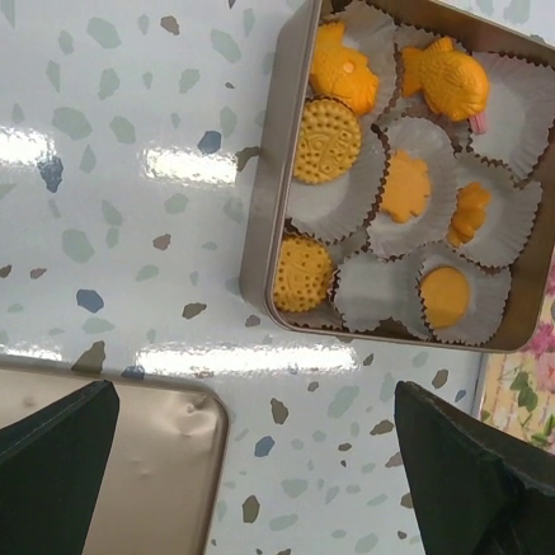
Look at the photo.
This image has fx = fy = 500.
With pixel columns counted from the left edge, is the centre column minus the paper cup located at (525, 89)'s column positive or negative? negative
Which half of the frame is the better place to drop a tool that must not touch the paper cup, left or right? left
